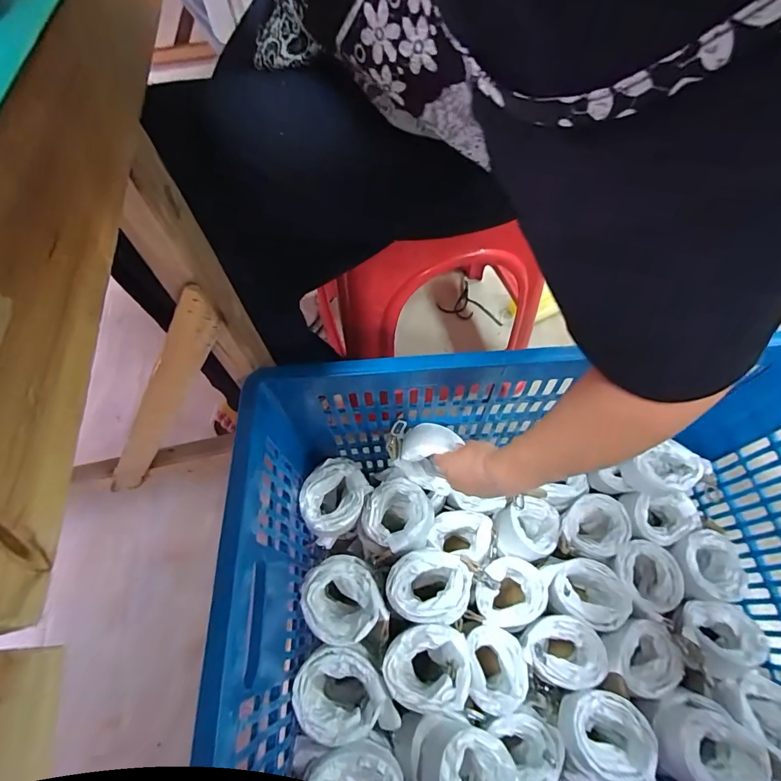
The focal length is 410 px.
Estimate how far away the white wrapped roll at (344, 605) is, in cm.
53.3
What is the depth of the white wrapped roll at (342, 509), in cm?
60.0
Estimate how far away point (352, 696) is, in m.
0.462
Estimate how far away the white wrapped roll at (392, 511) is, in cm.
58.7
